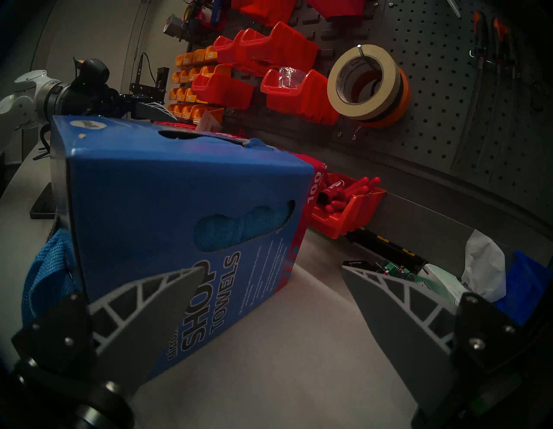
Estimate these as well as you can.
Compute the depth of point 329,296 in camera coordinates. 31.1 cm
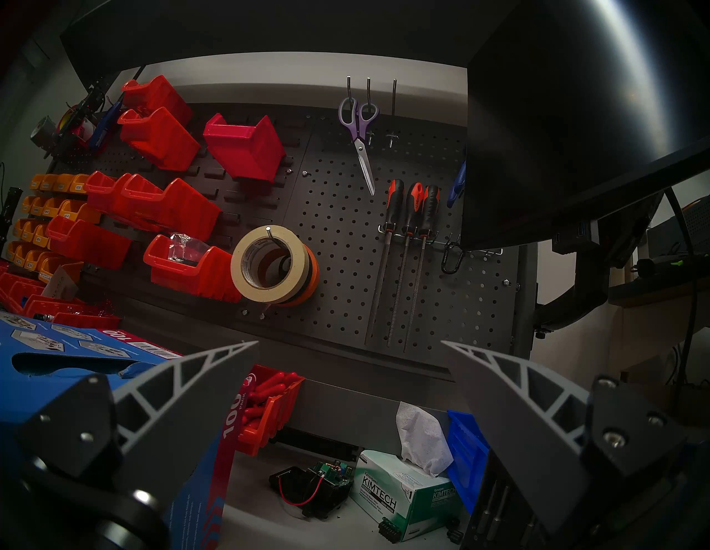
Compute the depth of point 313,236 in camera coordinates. 52.1 cm
